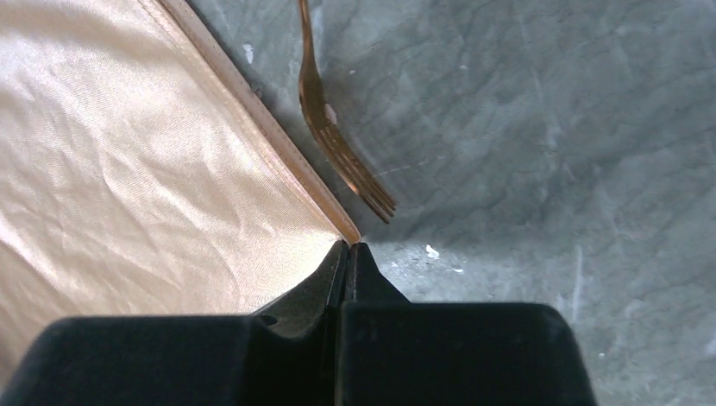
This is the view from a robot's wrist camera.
Operator: If I'm looking through this camera, how far away is point (675, 34)?
Options: 0.094 m | 0.064 m
Robot: 0.094 m
Operator: If I'm looking through this camera, how far away is point (696, 109)?
Options: 0.099 m | 0.191 m
Robot: 0.099 m
Operator: If I'm looking through this camera, how far away is point (651, 129)?
Options: 0.104 m | 0.048 m
Robot: 0.104 m
